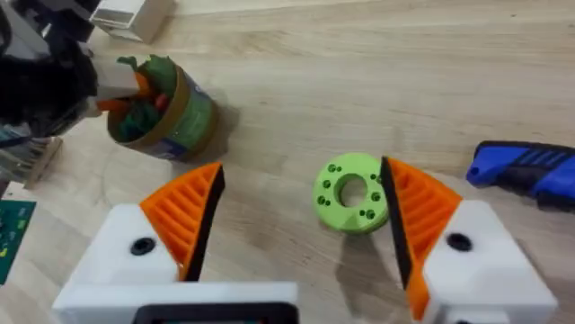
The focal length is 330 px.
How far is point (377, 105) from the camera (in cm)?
40.4
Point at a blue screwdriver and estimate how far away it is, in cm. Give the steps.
Location: (526, 166)
Edge pixels: (520, 195), (527, 142)
Size in pixels = √((527 - 520)² + (195 - 142)²) = 53 px
Actual size ≈ 4.5 cm
Distance from the camera = focal length × actual size / size in pixels = 330 × 4.5 / 53 = 28.0 cm
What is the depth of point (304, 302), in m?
0.35
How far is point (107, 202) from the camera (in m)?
0.57
